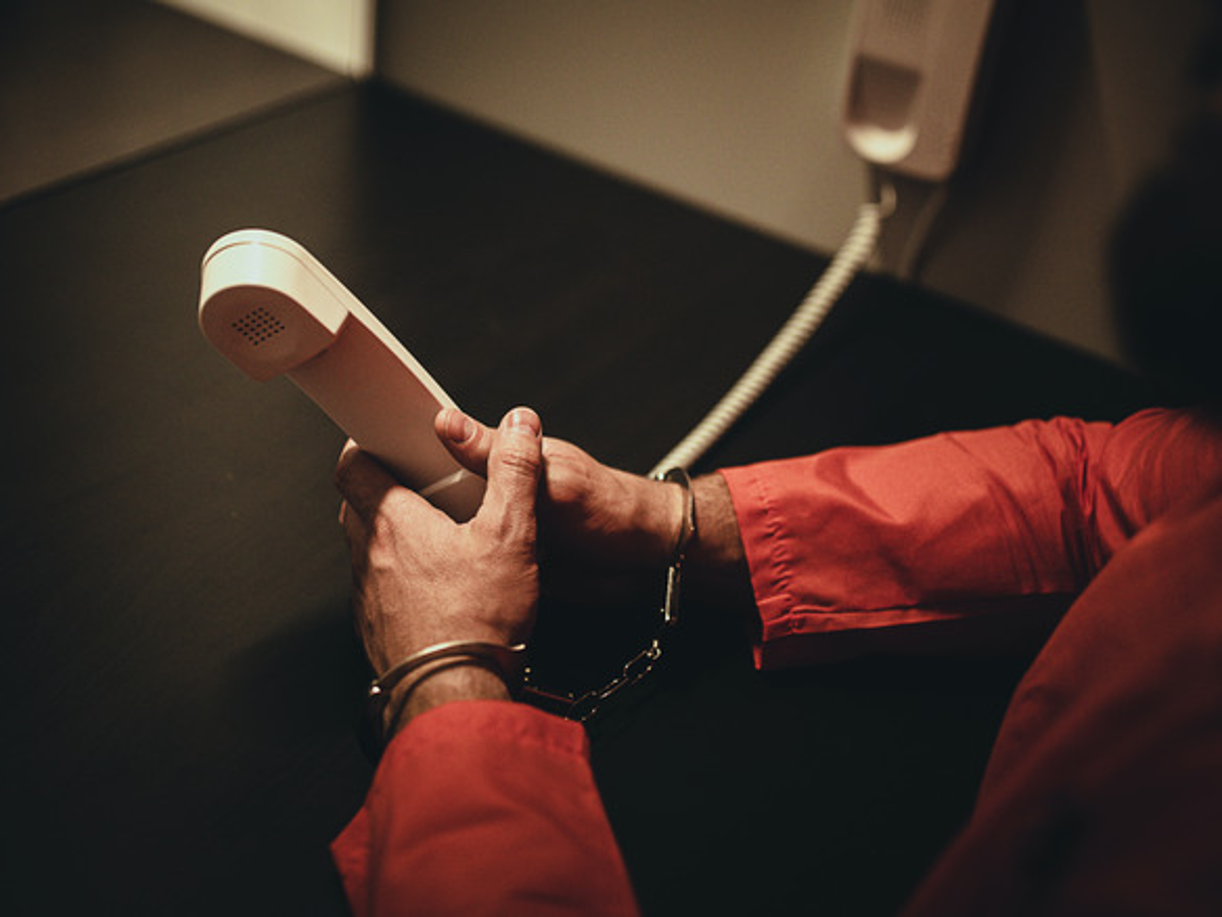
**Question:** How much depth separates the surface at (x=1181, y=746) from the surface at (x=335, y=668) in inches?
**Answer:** Something like 9.1 inches.

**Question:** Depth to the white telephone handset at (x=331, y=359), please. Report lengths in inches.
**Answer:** 25.1 inches, roughly.

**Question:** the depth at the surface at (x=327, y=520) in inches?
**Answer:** About 30.6 inches.

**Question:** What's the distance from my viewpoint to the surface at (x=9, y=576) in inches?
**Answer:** Around 28.1 inches.

